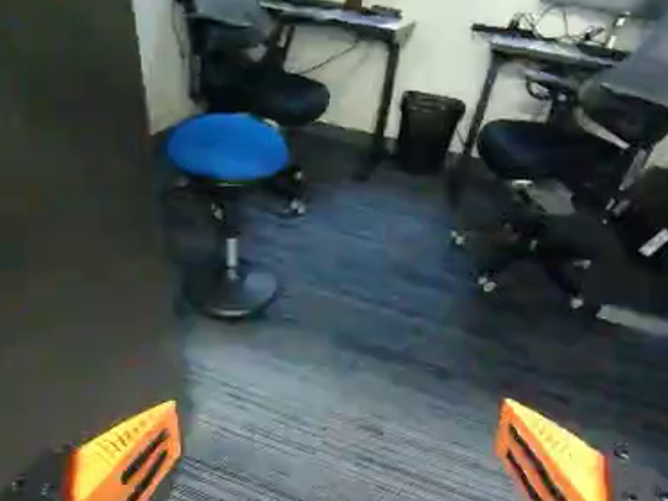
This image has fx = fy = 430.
**Question:** Need depth of the round blue stool at 228,147 from the camera. (in m) A rough figure will do. Leave out the unit.
**Answer:** 1.17

**Question:** Estimate the camera's range to the point at 505,38. (in m) A rough figure will do. Leave out the unit.
**Answer:** 2.24

**Question:** Distance of the point at 400,464 from the lens (m)? A rough figure will do. Leave out the unit.
**Answer:** 1.02

**Question:** Compute the depth of the point at 330,494 in camera coordinates. (in m) A rough figure will do. Leave out the unit.
**Answer:** 0.93

